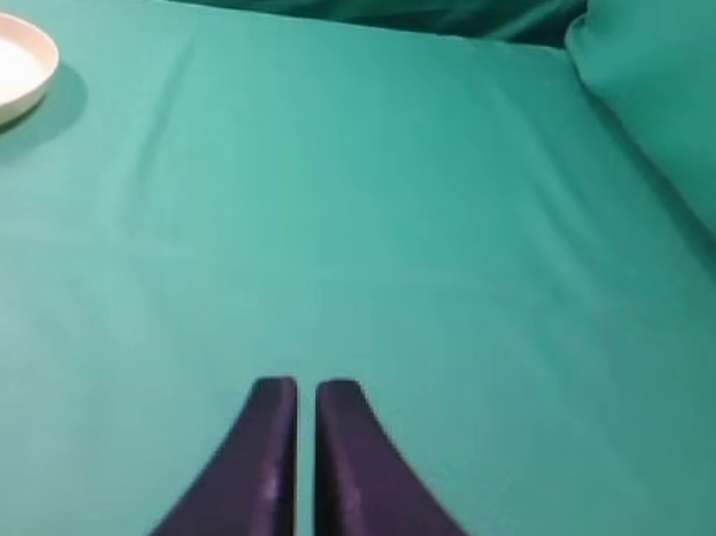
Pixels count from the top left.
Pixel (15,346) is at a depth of 0.359 metres.
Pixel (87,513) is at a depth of 0.310 metres.
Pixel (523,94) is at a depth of 0.574 metres.
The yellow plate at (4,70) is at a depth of 0.505 metres.
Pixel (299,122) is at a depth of 0.514 metres.
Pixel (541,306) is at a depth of 0.424 metres.
